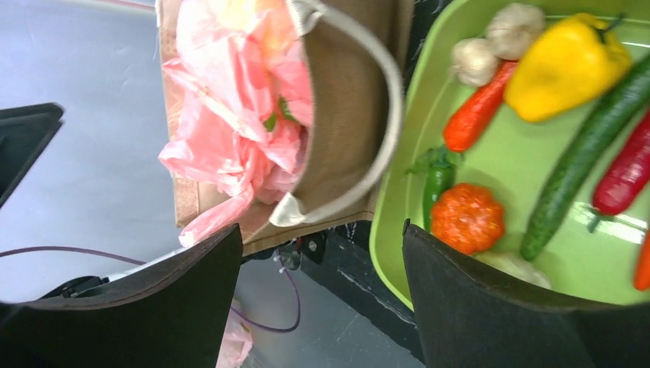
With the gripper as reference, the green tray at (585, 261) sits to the right.
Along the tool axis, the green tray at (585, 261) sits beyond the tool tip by 0.07 m.
